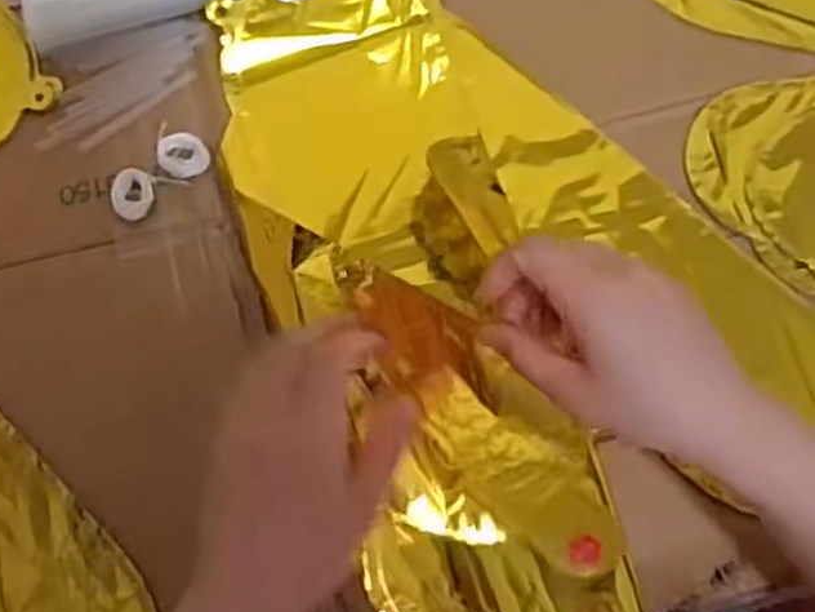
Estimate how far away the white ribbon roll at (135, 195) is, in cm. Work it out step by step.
Edges: (132, 167), (132, 222)
Physical size ≈ 3.0 cm
Size in pixels = 222 - 167 = 55 px
Focal length ≈ 910 px
Depth = focal length * physical size / size in pixels = 910 * 3.0 / 55 = 49.6 cm
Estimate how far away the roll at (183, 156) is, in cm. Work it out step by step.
Edges: (156, 156), (211, 156)
Physical size ≈ 3.0 cm
Size in pixels = 211 - 156 = 55 px
Depth = focal length * physical size / size in pixels = 910 * 3.0 / 55 = 49.6 cm
